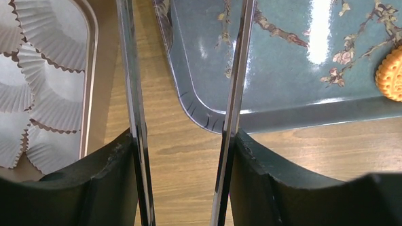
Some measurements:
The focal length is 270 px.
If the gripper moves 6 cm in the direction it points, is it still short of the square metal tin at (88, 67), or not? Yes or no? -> No.
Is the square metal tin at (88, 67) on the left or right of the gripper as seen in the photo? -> Left.
